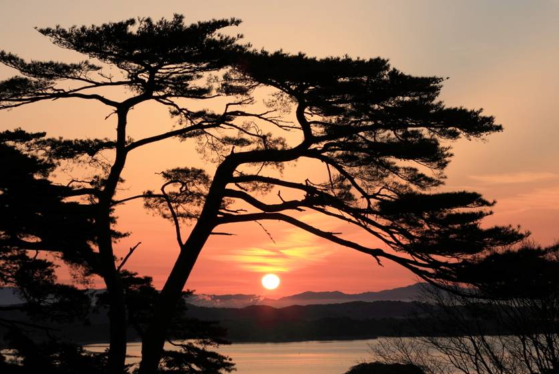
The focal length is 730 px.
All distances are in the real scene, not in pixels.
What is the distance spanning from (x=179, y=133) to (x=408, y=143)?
16.5 feet

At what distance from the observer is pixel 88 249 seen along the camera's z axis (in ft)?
51.9

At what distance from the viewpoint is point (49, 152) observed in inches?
640

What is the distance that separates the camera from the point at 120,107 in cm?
1525

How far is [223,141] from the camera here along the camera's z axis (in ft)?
52.3

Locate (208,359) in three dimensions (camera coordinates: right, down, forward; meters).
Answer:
(-1.91, 4.60, 19.71)

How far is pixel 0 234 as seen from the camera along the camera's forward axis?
18141 millimetres

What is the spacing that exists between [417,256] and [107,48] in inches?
281

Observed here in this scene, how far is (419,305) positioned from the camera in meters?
16.8

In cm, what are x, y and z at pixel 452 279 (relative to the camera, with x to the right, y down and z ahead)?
(307, 164, 1321)

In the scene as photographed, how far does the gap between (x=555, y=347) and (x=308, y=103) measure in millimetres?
7031

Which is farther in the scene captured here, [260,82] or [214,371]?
[214,371]

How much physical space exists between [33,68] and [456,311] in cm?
1073

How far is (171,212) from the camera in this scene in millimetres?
16592

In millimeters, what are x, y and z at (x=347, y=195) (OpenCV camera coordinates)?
(1302, 151, 14121)

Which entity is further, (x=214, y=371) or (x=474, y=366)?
(x=214, y=371)

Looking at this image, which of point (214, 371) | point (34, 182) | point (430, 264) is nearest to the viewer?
point (430, 264)

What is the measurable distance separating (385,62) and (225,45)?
308 centimetres

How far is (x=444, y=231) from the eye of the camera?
1360 cm

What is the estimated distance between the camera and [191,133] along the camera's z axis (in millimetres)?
16152

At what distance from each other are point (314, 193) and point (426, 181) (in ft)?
7.45

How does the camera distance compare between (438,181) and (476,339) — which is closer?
(438,181)

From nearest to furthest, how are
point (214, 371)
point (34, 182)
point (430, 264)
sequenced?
point (430, 264), point (34, 182), point (214, 371)
